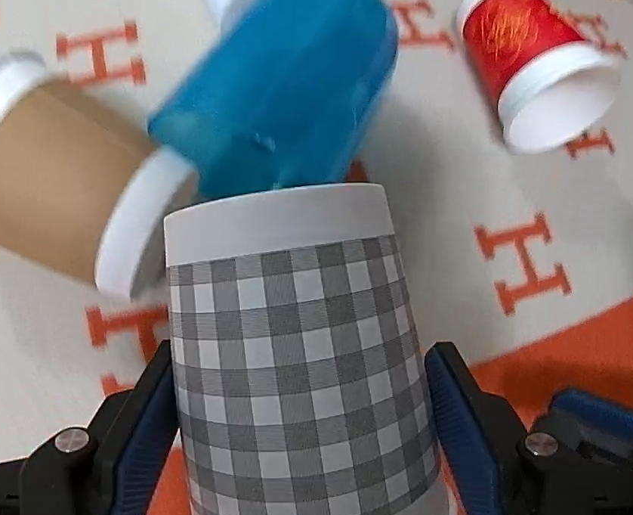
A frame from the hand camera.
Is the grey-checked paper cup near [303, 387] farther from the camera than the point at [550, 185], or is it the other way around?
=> the point at [550, 185]
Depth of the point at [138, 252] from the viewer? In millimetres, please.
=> 133 mm
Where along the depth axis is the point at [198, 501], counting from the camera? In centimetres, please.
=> 8.9 cm
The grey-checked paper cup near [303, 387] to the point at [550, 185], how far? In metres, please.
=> 0.206 m
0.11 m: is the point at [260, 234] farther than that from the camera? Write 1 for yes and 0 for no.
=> 0
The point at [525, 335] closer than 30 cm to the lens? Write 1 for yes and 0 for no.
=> 1
